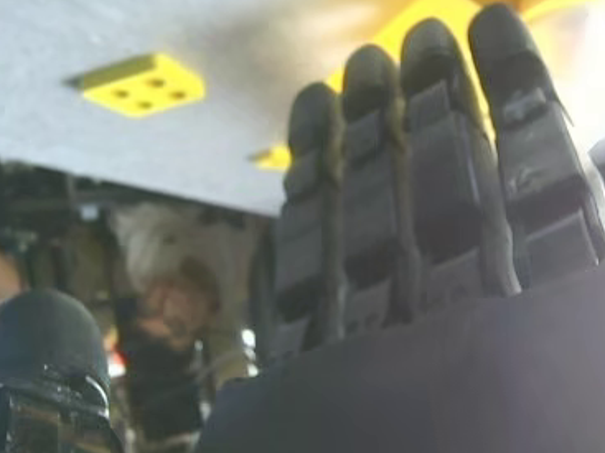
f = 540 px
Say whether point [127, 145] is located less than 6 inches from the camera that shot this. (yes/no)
no
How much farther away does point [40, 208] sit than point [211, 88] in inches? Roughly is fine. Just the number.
27
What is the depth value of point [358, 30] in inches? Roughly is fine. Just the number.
10
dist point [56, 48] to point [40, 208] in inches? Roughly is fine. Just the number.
33
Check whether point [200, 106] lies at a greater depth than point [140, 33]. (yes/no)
yes
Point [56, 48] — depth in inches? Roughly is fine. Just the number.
9
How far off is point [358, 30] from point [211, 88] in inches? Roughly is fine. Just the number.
3
